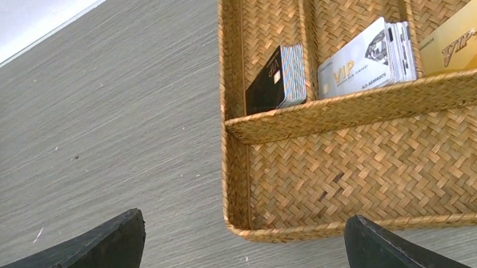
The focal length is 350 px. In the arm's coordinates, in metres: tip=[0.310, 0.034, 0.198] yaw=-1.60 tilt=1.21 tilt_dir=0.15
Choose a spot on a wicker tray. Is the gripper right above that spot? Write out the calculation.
Wicker tray: pixel (450, 149)
Where the gripper would land: (333, 252)
Offset right in the image ≈ 0.105 m
Offset up in the image ≈ 0.082 m
Image right, in the arm's axes = (cos(yaw), sin(yaw)) = (cos(-1.60), sin(-1.60)) = (-0.029, -1.000)
Image up, in the arm's axes = (-sin(yaw), cos(yaw)) = (1.000, -0.029)
Move = offset right · image right + offset up · image up = 0.105 · (-0.029, -1.000) + 0.082 · (1.000, -0.029) = (0.079, -0.107) m
Target = tip + move = (0.310, 0.034) + (0.079, -0.107) = (0.389, -0.073) m
Length of the move = √(0.079² + (-0.107)²) = 0.133 m
Lined up (within 0.02 m)? 0.133 ≥ 0.02, so no
